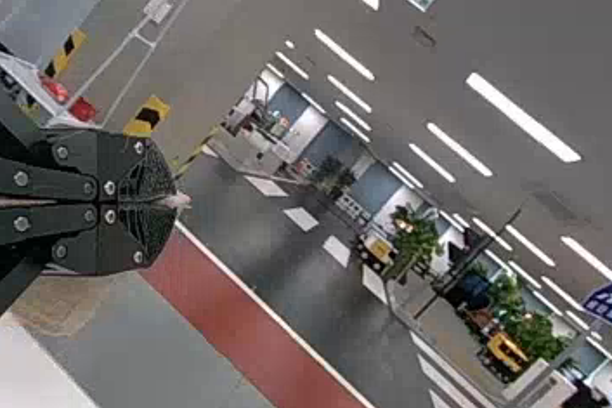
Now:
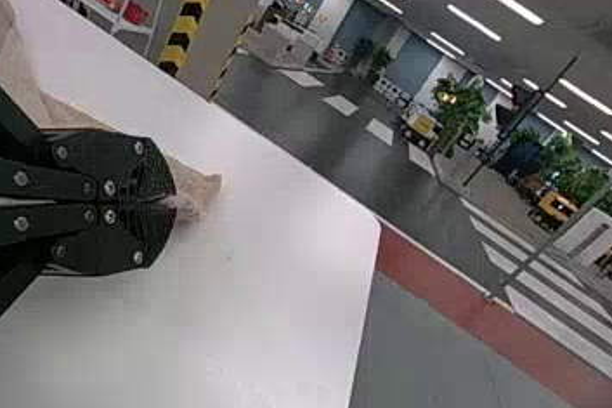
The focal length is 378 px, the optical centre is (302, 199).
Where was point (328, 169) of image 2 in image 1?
[273, 292]
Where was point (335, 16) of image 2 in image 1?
[307, 133]
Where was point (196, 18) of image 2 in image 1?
[152, 124]
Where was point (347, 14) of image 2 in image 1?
[319, 133]
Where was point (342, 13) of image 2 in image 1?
[314, 131]
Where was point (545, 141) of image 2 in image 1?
[492, 277]
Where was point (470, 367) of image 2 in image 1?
out of view
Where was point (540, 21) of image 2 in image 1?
[489, 174]
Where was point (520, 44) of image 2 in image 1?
[473, 188]
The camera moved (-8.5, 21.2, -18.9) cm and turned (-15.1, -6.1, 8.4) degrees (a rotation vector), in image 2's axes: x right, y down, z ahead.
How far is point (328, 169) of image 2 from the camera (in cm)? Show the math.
In image 1: (273, 292)
Lens distortion: small
Without the rotation = (273, 292) rotated by (15.1, 6.1, -8.4) degrees = (320, 191)
Shift in y = 191 - 169 = 22 px
Pixels from centre = 191 - 199 = -8 px
Depth = (focal length * move down - pixels from centre * move ahead) / shift = (378 * 21.2 - (-8) * (-18.9)) / 22 = (8013.6 - 151.2) / 22 = 7862.4 / 22 = 357.4 cm
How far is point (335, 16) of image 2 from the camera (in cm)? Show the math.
In image 1: (307, 133)
Lens distortion: small
Without the rotation = (307, 133) rotated by (15.1, 6.1, -8.4) degrees = (331, 19)
Shift in x = 331 - 335 = -4 px, too small to triangulate
Depth by eye ≈ 898.1 cm
